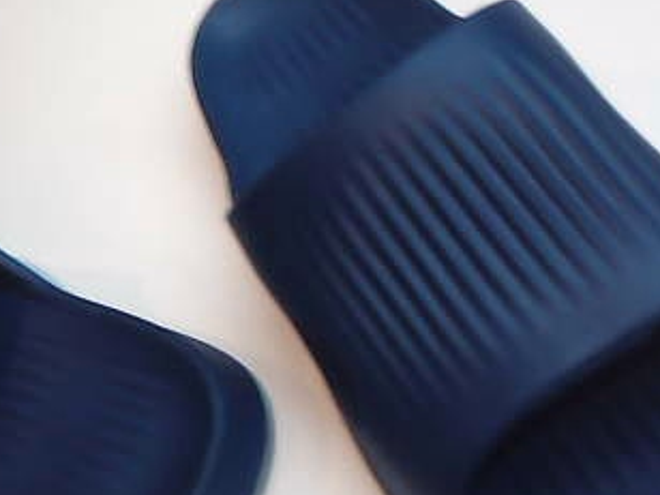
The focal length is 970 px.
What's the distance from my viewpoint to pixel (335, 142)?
245 mm

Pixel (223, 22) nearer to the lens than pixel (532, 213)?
nope

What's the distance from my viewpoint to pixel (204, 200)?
367 mm

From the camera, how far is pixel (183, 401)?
294 mm

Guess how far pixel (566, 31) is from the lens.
337 mm

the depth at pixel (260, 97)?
346 mm

